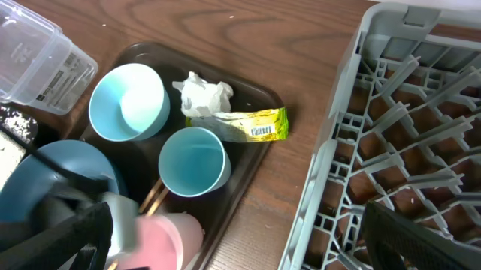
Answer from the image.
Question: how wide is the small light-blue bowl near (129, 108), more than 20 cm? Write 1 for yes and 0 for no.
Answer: 0

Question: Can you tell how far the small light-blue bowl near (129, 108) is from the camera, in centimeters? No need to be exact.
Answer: roughly 40 cm

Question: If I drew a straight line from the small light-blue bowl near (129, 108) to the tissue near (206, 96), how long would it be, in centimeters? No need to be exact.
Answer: roughly 14 cm

